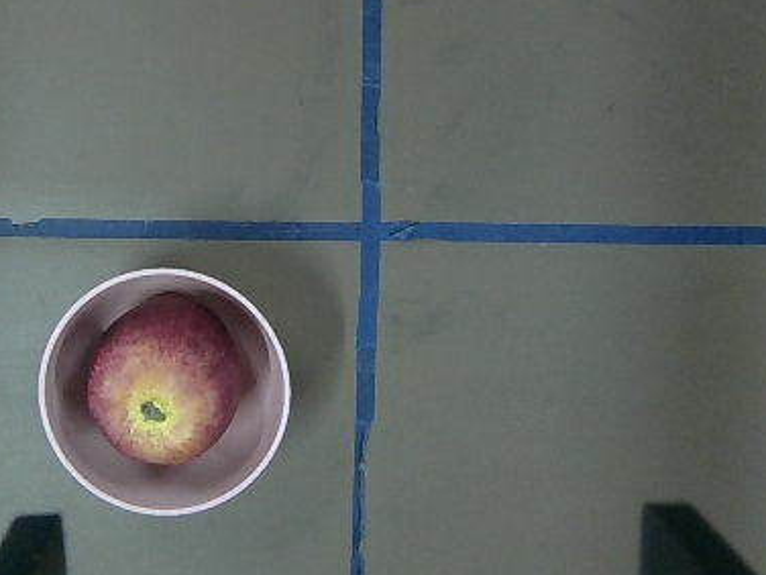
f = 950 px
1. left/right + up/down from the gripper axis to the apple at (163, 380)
Left 6.6 cm, then down 5.7 cm
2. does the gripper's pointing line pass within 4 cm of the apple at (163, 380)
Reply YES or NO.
NO
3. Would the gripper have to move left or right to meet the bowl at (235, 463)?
Left
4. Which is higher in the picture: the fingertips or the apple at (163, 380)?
The apple at (163, 380)
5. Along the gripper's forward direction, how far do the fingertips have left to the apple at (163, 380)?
26.8 cm
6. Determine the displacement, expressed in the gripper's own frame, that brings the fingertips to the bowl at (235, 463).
Left 3.6 cm, then down 11.1 cm, then forward 30.4 cm
